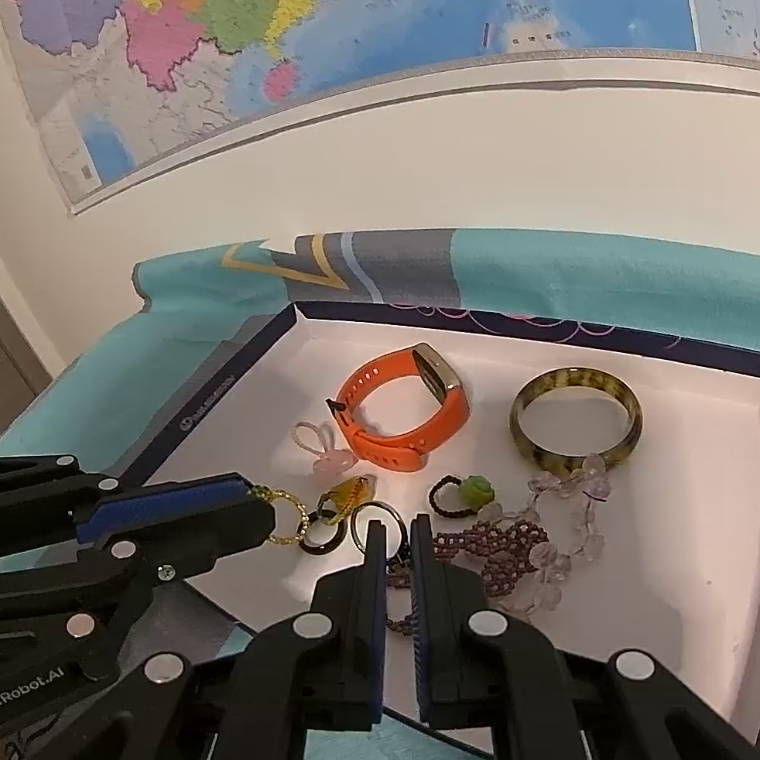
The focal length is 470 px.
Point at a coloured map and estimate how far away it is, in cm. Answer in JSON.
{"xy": [268, 29], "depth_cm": 24.7}
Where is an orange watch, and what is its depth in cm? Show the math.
Location: (401, 453)
Opposite edges: (355, 453), (445, 362)
Apparent size = √((445 - 355)² + (453 - 362)²) = 128 px
Physical size ≈ 6.0 cm
Distance = focal length · physical size / apparent size = 470 · 6.0 / 128 = 22.0 cm
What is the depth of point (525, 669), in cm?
6.6
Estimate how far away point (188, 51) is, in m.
0.283
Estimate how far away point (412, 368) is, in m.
0.256
